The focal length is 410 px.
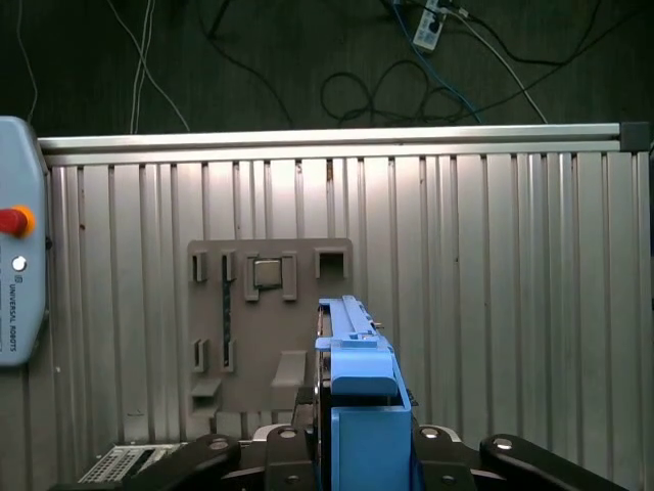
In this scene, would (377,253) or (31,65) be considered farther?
(31,65)

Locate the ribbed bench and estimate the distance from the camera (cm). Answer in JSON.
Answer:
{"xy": [511, 308], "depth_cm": 52.5}

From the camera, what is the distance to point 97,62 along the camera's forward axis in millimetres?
1361

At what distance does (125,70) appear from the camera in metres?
1.358

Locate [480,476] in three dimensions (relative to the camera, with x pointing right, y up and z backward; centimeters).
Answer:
(4.2, -6.0, -10.7)

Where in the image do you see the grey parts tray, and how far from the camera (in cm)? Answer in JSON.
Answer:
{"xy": [236, 349], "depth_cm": 51.0}

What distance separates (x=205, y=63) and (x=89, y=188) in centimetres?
100.3

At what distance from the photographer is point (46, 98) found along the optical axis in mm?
1366

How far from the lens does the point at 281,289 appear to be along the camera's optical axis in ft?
1.676

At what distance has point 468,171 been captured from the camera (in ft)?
1.719

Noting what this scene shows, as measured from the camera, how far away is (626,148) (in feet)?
1.720

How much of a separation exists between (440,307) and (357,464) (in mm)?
439

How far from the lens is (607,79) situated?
54.07 inches

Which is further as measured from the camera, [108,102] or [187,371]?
[108,102]

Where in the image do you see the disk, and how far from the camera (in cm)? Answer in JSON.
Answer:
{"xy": [358, 393], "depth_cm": 11.3}

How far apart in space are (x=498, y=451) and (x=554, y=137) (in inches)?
20.66

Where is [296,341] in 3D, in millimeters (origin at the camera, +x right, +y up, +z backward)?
(-35, -115, -514)

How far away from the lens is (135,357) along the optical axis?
51.8 cm

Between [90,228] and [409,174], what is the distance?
0.416 meters
